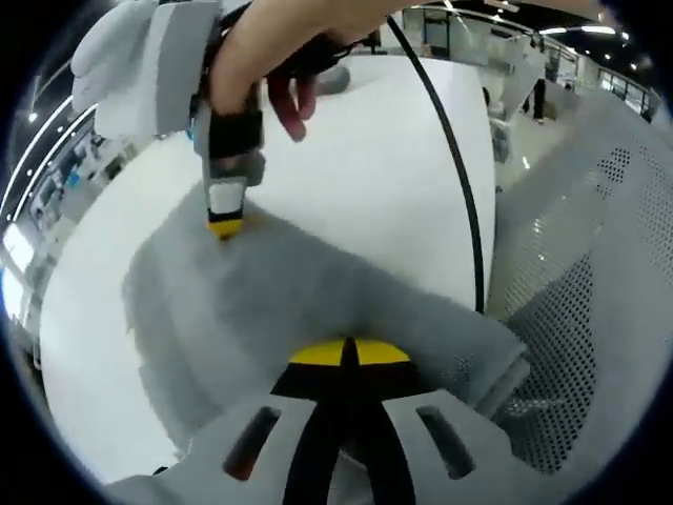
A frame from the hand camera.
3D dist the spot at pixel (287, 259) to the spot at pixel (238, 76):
13.0 cm
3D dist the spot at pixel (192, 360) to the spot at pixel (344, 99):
50.7 cm
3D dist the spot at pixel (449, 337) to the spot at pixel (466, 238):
8.3 cm
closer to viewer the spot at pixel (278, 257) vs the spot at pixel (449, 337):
The spot at pixel (449, 337)
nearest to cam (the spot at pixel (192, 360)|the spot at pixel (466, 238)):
The spot at pixel (192, 360)
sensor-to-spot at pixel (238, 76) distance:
6.3 cm
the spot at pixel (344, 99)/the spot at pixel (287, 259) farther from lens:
The spot at pixel (344, 99)
